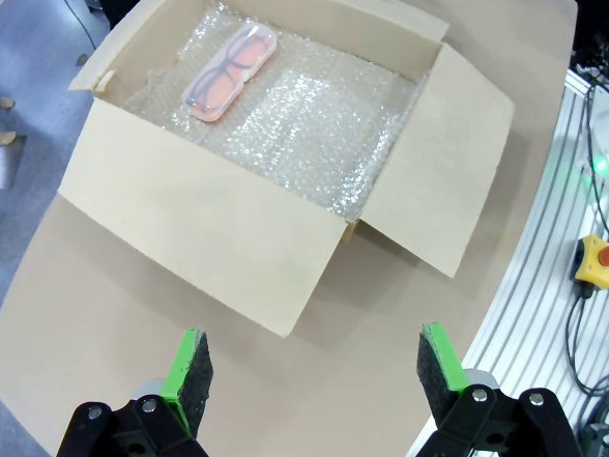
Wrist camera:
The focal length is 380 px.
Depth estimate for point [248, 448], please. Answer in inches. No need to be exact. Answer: Depth: 15 in.
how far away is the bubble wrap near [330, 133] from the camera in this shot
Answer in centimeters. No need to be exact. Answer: 47 cm from the camera.
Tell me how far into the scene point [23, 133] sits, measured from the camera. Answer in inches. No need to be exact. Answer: Maybe 62 in.
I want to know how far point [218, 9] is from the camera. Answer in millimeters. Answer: About 509 mm.
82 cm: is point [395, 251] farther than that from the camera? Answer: no
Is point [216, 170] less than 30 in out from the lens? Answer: yes
